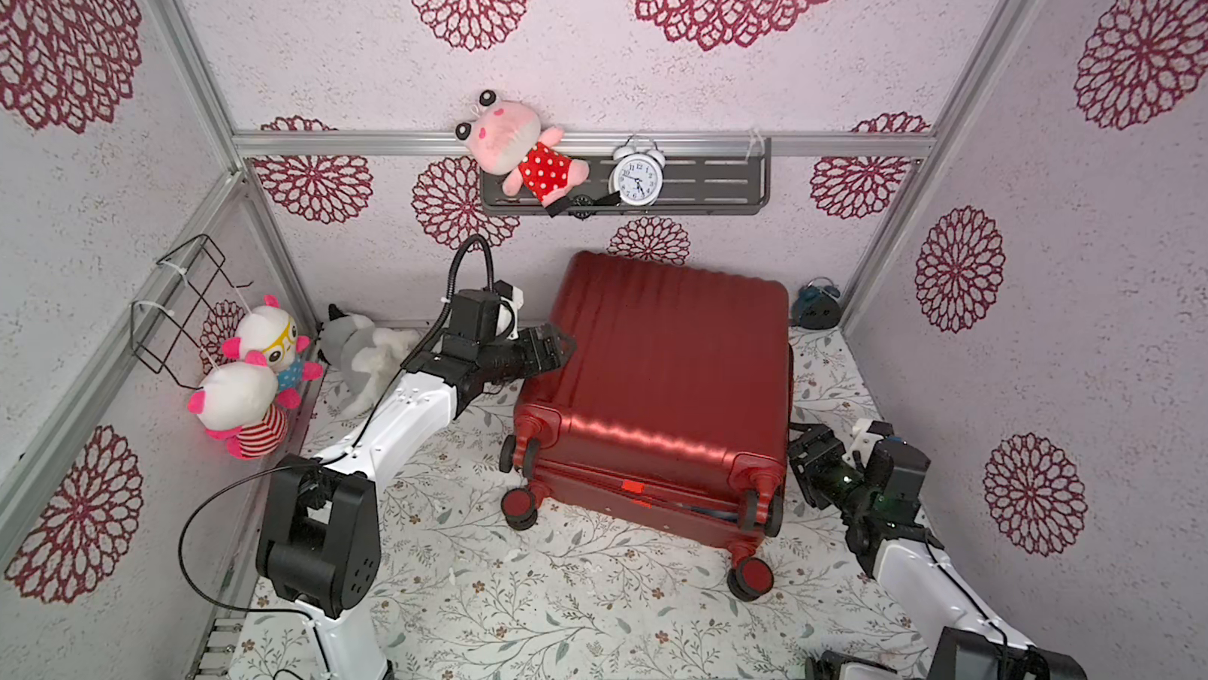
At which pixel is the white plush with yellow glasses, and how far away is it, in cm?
(266, 336), 95.2 cm
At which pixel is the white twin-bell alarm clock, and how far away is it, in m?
(638, 167), 0.921 m
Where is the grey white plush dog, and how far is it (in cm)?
(351, 343), 107.6 cm
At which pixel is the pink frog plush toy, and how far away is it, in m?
(514, 144), 0.849 m
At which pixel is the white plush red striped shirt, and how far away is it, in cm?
(234, 401), 86.7 cm
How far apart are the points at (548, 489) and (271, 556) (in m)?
0.498
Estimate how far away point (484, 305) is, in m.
0.704
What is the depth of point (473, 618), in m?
0.847
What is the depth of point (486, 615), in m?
0.849
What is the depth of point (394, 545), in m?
0.917
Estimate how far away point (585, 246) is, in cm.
114.1
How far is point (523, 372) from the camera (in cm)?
80.8
